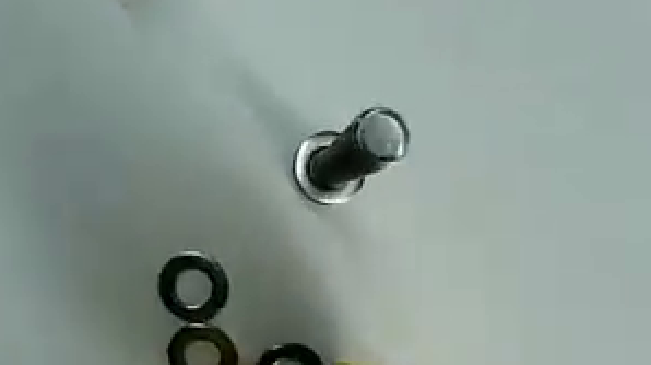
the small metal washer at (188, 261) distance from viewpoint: 12 cm
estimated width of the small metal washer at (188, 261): 2 cm
